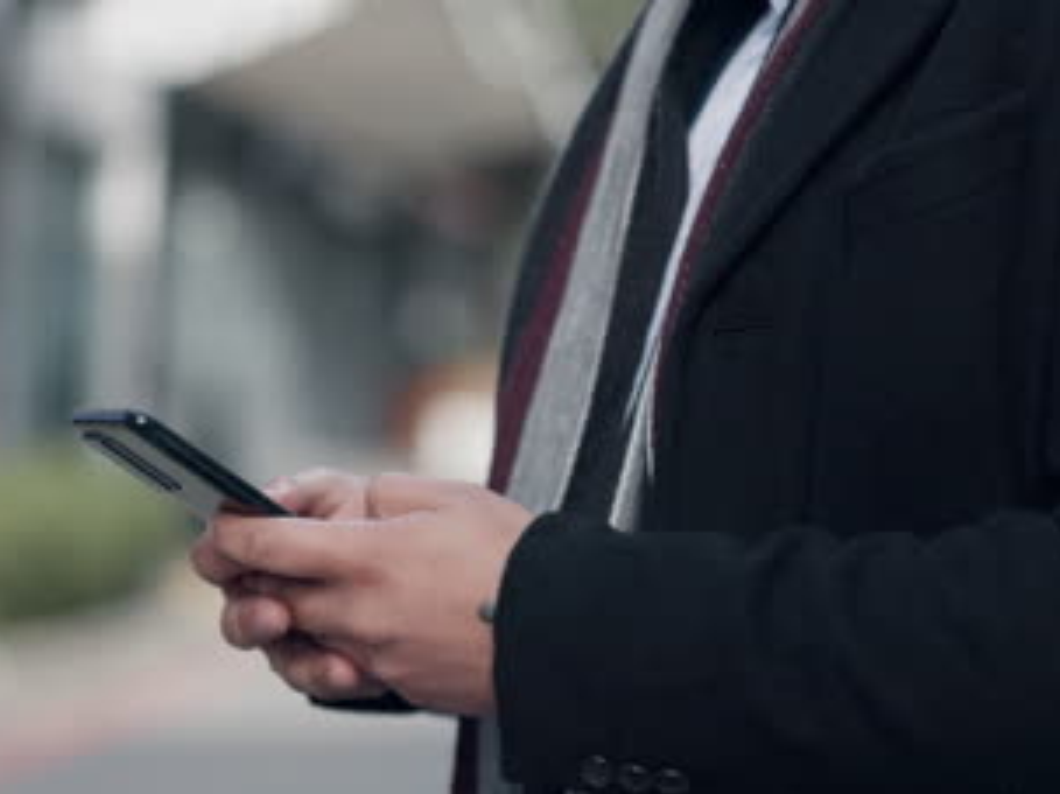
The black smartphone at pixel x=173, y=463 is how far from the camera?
about 1186 mm
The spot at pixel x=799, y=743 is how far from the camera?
about 1094 mm
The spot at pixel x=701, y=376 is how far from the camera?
about 1168 mm
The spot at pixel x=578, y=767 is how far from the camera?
about 1133 mm
